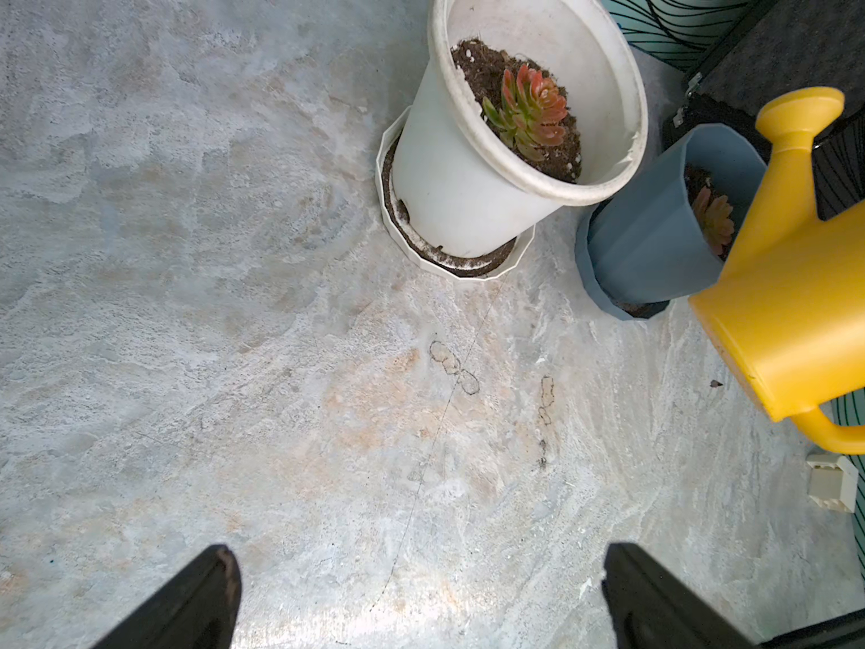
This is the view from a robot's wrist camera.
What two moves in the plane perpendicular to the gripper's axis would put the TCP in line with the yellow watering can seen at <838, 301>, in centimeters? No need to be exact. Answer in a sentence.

Aligning the claw with the yellow watering can seen at <838, 301> in the gripper frame takes 21 cm to the right and 2 cm up.

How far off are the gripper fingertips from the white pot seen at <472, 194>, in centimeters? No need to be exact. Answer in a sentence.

The white pot seen at <472, 194> is located 22 cm from the end effector's fingertips.

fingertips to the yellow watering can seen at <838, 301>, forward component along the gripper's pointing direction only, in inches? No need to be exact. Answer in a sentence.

Counting only the direction the gripper points, the yellow watering can seen at <838, 301> is ahead of the jaw tips by 5 in.

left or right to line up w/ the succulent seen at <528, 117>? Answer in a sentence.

With respect to the fingers, the succulent seen at <528, 117> is located on the right.

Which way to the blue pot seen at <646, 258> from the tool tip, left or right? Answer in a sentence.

Relative to the end effector, the blue pot seen at <646, 258> falls on the right.

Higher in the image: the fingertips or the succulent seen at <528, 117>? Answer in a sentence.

The succulent seen at <528, 117> is higher in the image.

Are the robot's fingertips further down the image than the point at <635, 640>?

No.

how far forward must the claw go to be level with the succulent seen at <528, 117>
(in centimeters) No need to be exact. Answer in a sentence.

Measured along the approach axis, the fingertips are short of the succulent seen at <528, 117> by 25 cm.

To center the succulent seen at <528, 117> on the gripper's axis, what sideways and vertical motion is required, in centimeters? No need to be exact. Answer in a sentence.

To center the succulent seen at <528, 117> on the tool axis, the gripper moves 8 cm to the right and 10 cm up.

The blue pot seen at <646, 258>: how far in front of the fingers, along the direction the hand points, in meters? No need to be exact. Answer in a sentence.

Moving straight along its axis, the tool tip reaches the level of the blue pot seen at <646, 258> after 0.29 m.

